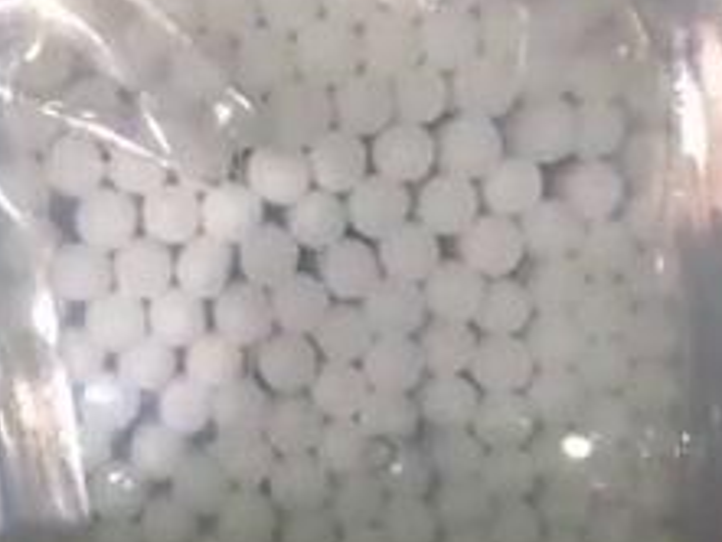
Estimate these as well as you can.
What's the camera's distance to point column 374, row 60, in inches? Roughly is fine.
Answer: Its depth is about 4 in.
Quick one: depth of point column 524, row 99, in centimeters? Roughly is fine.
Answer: Roughly 9 cm from the viewpoint.
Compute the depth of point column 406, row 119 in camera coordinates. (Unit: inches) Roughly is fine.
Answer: I'd estimate 4 in.
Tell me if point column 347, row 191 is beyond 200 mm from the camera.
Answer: Nope
